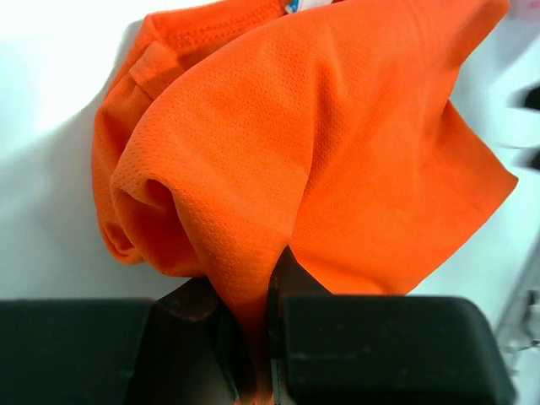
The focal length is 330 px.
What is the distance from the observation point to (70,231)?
4.35 inches

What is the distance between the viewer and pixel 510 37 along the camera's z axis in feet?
1.063

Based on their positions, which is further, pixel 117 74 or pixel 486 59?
pixel 486 59

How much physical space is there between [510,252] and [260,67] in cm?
47.2

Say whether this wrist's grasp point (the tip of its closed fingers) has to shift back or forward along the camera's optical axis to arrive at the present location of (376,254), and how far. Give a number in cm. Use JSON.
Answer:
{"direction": "forward", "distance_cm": 4.2}

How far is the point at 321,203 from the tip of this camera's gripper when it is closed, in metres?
0.035

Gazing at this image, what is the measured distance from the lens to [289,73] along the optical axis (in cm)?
11.2

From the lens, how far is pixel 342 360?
3.0cm

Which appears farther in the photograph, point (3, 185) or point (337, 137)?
point (337, 137)

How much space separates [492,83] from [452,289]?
20.6cm

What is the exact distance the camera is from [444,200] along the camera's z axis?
227 millimetres

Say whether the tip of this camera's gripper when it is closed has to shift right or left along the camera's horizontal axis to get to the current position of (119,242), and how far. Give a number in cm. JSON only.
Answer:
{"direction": "left", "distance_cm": 4.8}

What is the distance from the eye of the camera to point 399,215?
199 mm

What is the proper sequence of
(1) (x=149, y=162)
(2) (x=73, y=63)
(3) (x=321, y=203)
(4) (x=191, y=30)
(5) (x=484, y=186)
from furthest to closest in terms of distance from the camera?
(5) (x=484, y=186) → (3) (x=321, y=203) → (4) (x=191, y=30) → (2) (x=73, y=63) → (1) (x=149, y=162)

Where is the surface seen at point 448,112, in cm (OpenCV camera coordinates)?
(12.3, -6.6, 22.8)

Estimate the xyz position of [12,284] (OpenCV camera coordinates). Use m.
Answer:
(-0.082, 0.024, 0.103)

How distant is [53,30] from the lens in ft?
0.325

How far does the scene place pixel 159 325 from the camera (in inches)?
1.68

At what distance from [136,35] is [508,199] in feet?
1.445

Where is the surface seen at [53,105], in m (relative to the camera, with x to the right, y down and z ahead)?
(-0.068, -0.032, 0.102)

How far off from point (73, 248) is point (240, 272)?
0.067m

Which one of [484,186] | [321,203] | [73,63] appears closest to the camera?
[73,63]

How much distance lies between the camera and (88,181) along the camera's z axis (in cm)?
11.2

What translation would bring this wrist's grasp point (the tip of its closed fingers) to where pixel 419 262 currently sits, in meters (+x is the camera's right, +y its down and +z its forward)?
(0.104, 0.021, 0.068)

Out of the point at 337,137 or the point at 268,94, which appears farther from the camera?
the point at 337,137
